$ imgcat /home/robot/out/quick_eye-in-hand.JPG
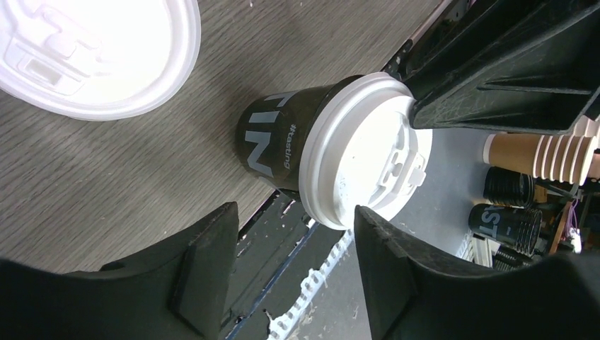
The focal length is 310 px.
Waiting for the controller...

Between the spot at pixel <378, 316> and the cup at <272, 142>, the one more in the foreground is the spot at pixel <378, 316>.
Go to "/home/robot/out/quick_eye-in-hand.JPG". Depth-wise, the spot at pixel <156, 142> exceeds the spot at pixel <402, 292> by 112mm.
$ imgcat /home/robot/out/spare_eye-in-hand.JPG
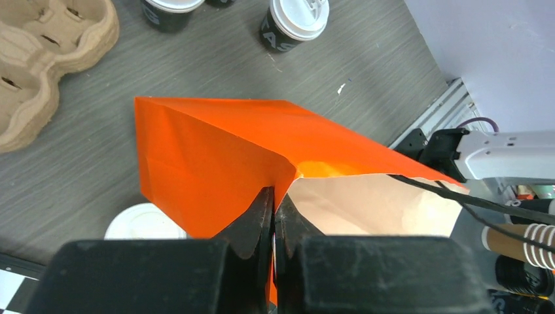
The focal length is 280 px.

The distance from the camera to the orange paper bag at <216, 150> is 189mm.
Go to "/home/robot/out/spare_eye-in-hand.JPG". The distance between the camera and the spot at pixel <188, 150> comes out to 222mm.
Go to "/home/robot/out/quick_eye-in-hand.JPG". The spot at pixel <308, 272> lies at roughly 312mm from the camera.
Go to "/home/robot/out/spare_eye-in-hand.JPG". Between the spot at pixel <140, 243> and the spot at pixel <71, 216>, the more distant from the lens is the spot at pixel <71, 216>.
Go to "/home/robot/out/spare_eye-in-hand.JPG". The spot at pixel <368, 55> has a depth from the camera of 575mm.
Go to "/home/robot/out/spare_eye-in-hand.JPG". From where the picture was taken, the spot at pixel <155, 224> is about 352mm away.
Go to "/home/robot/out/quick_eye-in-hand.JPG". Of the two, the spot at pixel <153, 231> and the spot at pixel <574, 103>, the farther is the spot at pixel <153, 231>.
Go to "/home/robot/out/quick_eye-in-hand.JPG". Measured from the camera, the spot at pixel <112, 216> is 181mm away.
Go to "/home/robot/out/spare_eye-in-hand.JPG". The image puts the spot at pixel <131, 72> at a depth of 390mm.
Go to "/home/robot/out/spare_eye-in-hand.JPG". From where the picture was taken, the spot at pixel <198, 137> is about 206mm away.
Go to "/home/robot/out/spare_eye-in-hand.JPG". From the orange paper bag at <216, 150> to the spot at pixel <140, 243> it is 157mm.
